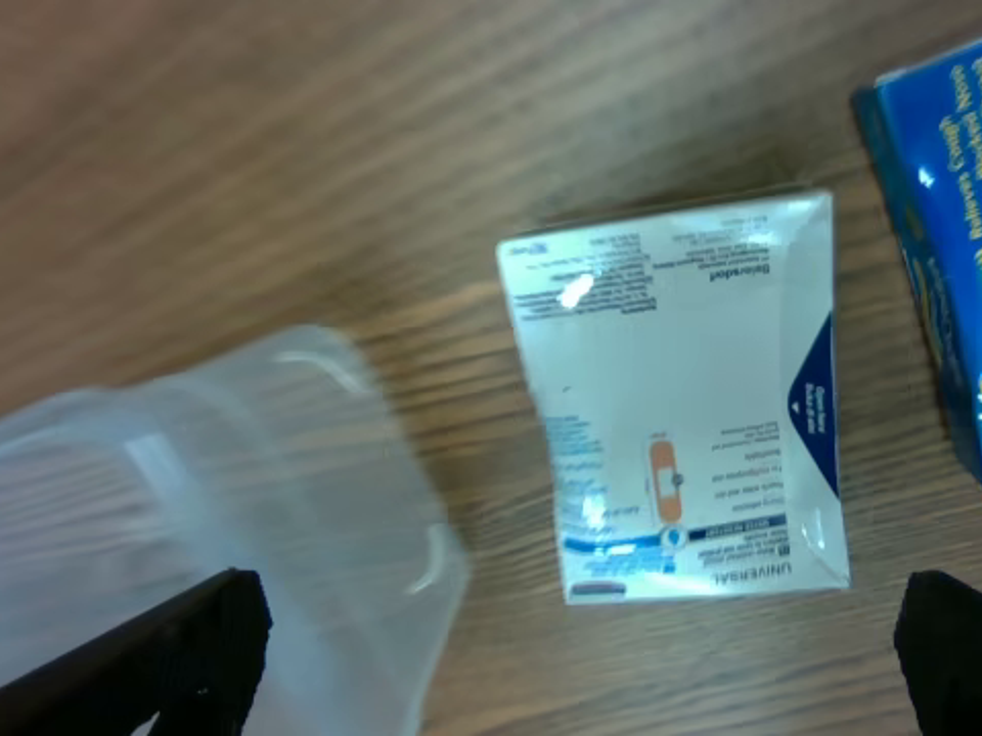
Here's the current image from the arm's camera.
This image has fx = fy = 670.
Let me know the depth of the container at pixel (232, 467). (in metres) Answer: In camera coordinates, the container at pixel (232, 467) has a depth of 0.244 meters.
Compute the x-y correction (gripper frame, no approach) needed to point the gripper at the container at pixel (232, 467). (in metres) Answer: The alignment correction needed for the container at pixel (232, 467) in gripper coordinates is 0.127 meters left and 0.065 meters down.
